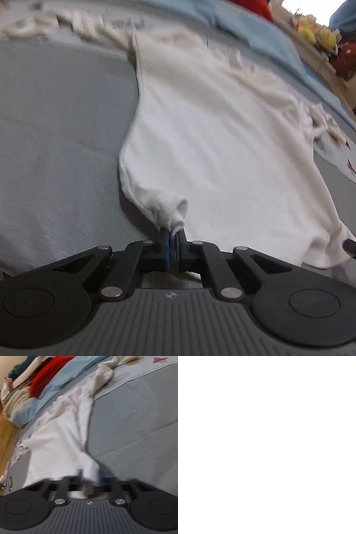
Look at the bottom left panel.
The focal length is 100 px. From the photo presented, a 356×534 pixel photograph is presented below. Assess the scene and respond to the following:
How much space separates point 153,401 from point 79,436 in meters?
0.207

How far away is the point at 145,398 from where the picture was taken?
0.199 m

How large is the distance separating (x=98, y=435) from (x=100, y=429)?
18 millimetres

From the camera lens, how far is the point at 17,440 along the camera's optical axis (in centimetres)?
109.9

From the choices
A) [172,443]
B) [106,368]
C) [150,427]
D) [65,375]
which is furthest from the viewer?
[65,375]

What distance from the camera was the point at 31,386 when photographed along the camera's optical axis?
779 millimetres

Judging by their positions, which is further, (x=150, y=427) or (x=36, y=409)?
(x=36, y=409)

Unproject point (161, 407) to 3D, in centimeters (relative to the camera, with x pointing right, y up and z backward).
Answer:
(15.0, 7.9, -16.4)

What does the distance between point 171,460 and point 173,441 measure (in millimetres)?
35

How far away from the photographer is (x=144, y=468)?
0.471ft

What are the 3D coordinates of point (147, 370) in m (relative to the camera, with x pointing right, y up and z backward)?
(0.194, 0.252, -0.231)

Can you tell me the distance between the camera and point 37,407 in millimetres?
899

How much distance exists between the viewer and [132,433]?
0.616ft

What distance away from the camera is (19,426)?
1.050 metres

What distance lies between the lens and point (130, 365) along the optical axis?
0.983 feet

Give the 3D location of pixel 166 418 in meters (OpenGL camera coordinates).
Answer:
(0.146, 0.052, -0.150)

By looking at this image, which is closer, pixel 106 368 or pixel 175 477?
pixel 175 477

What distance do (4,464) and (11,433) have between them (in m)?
0.439

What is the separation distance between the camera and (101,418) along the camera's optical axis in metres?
0.264

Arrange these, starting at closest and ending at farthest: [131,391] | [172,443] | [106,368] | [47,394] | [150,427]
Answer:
[172,443], [150,427], [131,391], [106,368], [47,394]

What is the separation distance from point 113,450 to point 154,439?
0.273 feet

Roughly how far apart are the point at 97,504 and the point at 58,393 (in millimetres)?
823

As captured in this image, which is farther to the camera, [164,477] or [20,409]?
[20,409]
